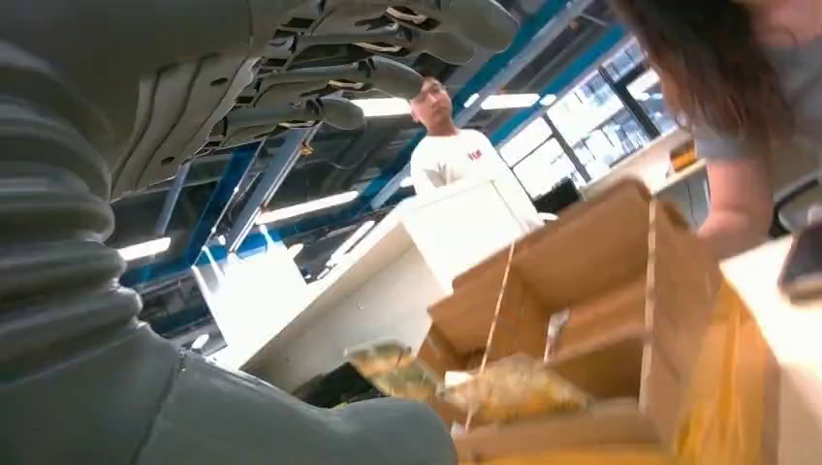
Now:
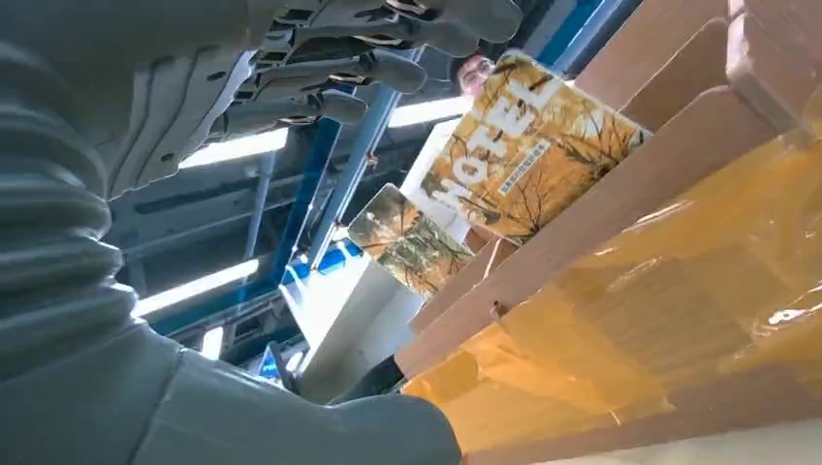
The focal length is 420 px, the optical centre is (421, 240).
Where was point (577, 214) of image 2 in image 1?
[527, 426]
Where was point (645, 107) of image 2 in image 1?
[574, 361]
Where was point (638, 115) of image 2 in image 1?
[569, 364]
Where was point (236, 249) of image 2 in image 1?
[146, 224]
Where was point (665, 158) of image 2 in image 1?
[581, 423]
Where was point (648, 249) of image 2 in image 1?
out of view
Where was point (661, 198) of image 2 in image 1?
[577, 440]
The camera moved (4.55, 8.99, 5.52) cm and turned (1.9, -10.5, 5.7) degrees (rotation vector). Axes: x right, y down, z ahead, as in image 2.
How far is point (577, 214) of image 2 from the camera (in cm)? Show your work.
Match in image 1: (527, 426)
Lens distortion: small
Corrected for the turn = (527, 426) rotated by (-1.9, 10.5, -5.7) degrees = (637, 441)
Parallax in y = 441 - 214 = 227 px
Pixels from centre = 441 - 240 = 201 px
Depth = (focal length * move down - pixels from centre * move ahead) / parallax = (420 * 8.99 - 201 * 5.52) / 227 = (3775.8 - 1109.52) / 227 = 2666.28 / 227 = 11.7 cm
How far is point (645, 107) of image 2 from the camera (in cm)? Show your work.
Match in image 1: (574, 361)
Lens distortion: small
Corrected for the turn = (574, 361) rotated by (-1.9, 10.5, -5.7) degrees = (684, 367)
Parallax in y = 367 - 107 = 260 px
Pixels from centre = 367 - 240 = 127 px
Depth = (focal length * move down - pixels from centre * move ahead) / parallax = (420 * 8.99 - 127 * 5.52) / 260 = (3775.8 - 701.04) / 260 = 3074.76 / 260 = 11.8 cm
